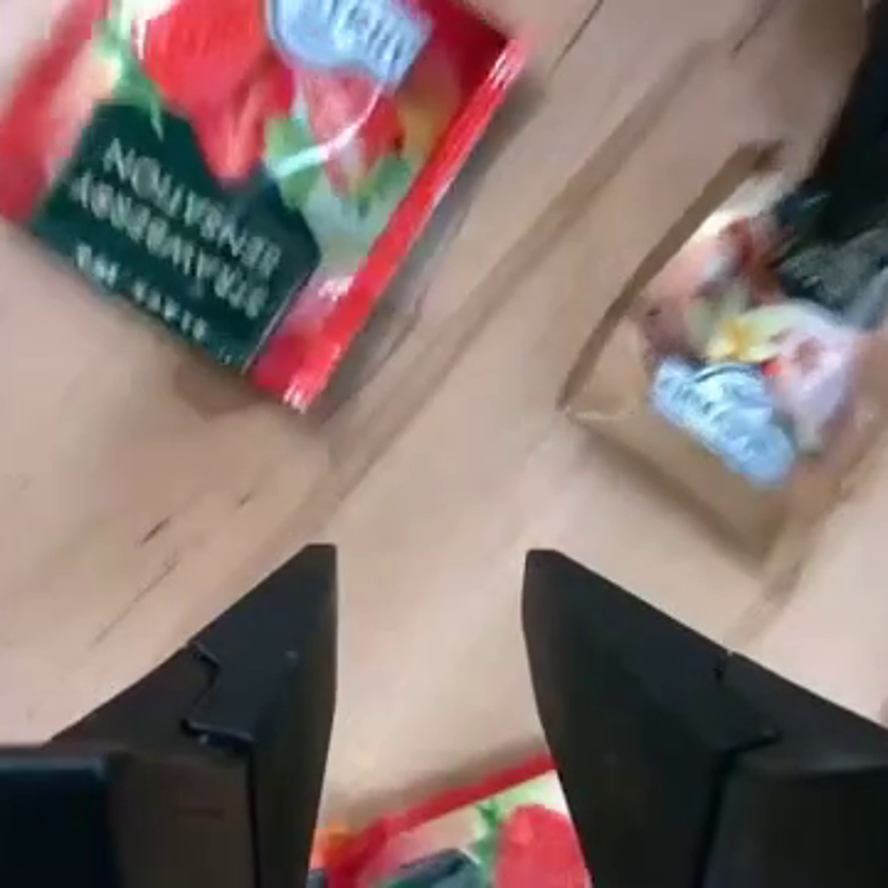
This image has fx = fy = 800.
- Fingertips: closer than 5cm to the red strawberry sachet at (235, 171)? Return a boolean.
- False
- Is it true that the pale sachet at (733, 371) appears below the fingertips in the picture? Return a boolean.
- False.
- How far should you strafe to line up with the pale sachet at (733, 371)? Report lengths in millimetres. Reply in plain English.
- Compared with the fingertips, the pale sachet at (733, 371) sits off to the side by 60mm right.
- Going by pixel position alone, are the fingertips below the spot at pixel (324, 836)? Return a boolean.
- False.
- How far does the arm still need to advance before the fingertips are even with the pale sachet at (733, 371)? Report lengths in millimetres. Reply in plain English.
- The remaining forward travel before the fingers are even with the pale sachet at (733, 371) is 54mm.
